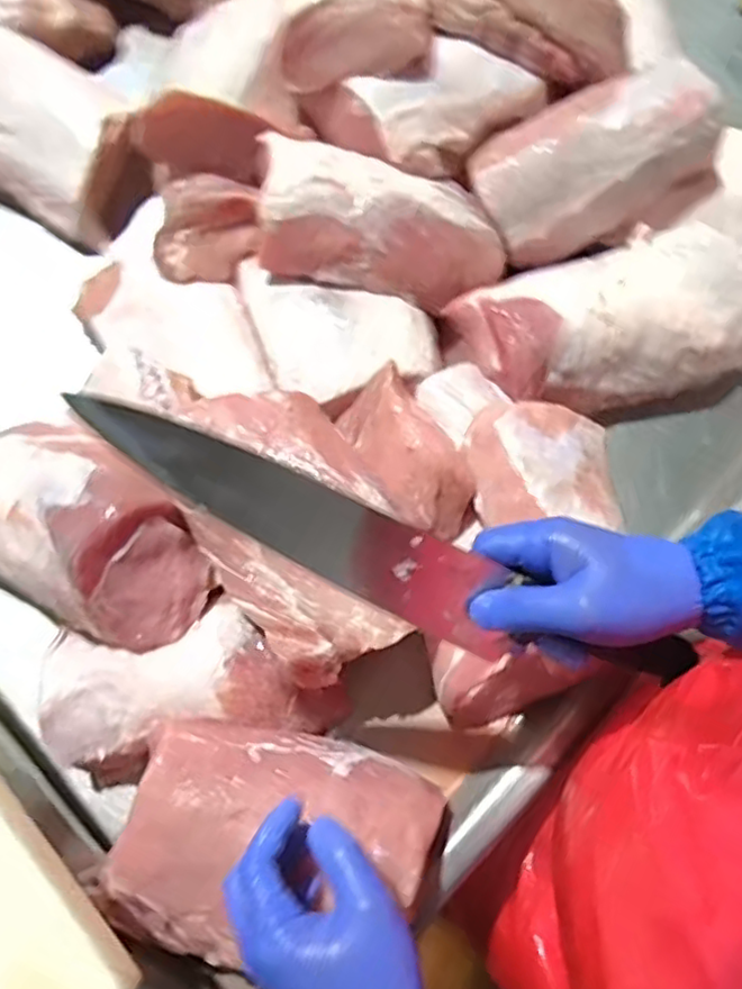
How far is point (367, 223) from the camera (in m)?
0.520
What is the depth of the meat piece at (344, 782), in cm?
46.4
